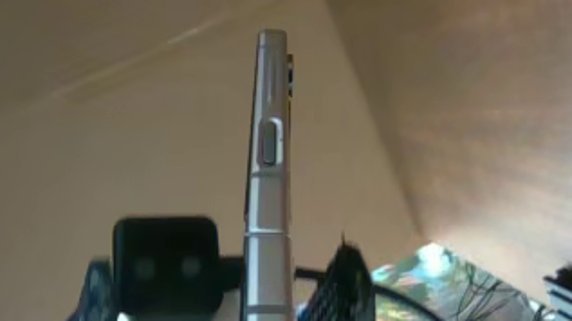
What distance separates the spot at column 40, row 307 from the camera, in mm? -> 799 mm
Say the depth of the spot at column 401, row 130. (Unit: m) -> 0.731 m
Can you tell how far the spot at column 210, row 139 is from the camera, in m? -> 0.807 m
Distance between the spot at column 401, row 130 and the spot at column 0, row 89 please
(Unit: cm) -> 52.2 cm
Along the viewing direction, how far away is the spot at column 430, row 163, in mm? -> 681 mm
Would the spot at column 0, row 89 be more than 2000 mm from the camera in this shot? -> No
